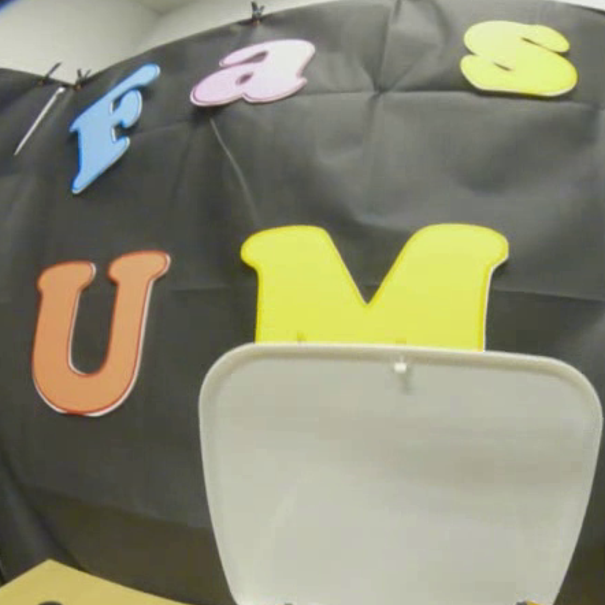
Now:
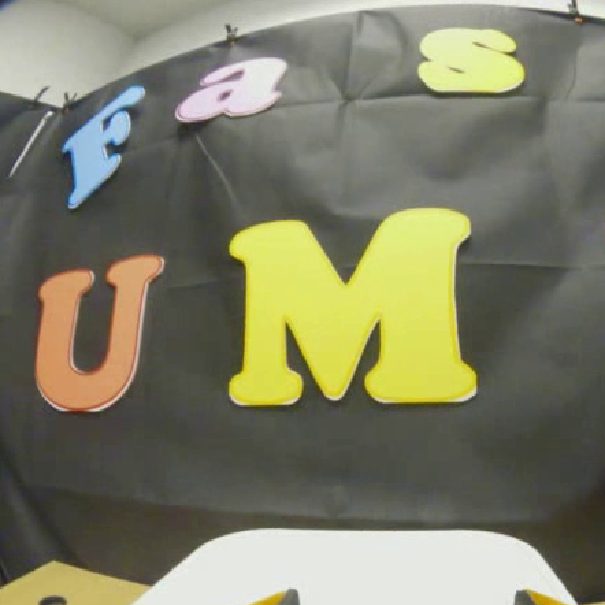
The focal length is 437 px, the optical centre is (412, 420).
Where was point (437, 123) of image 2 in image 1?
[477, 126]
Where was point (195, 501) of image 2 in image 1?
[196, 519]
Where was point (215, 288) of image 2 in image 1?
[225, 295]
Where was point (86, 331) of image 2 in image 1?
[86, 330]
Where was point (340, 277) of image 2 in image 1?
[361, 295]
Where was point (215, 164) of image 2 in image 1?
[230, 156]
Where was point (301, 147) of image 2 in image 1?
[326, 142]
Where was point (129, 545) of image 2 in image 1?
[127, 553]
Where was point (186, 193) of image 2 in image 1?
[197, 186]
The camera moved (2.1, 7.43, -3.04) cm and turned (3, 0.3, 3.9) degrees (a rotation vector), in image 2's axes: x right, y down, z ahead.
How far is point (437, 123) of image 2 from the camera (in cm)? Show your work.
Match in image 1: (477, 126)
Lens distortion: too large to triangulate
Estimated depth ≈ 53.8 cm
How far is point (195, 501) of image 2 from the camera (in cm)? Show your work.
Match in image 1: (196, 519)
Lens distortion: too large to triangulate
Estimated depth ≈ 58.9 cm
